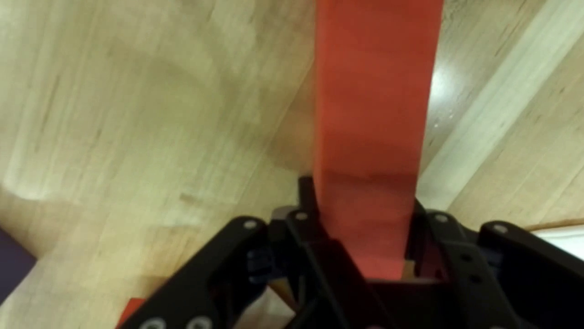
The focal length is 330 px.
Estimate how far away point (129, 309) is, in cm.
16.6
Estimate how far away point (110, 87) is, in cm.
13.7
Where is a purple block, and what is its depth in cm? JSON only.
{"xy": [17, 261], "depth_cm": 15.4}
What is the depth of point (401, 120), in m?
0.118
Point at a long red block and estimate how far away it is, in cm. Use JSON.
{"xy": [376, 33], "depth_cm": 10.7}
